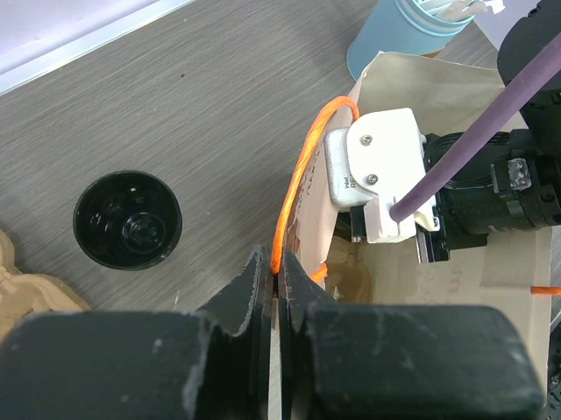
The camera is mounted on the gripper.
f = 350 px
Imagine a barrier running down the left edge of the frame. Which would be nearer to it sideways, the light-blue cup located at (398,26) or the black cup located at (127,213)?
Answer: The black cup.
From the camera's view, to catch the light-blue cup located at (398,26) before it topples sideways into the black cup located at (127,213), put the support on its right or left side?
Answer: Left.
Which side edge of the image, left or right, would the paper bag located at (447,95) reach if pushed sideways along the longest route out?
Answer: Left.
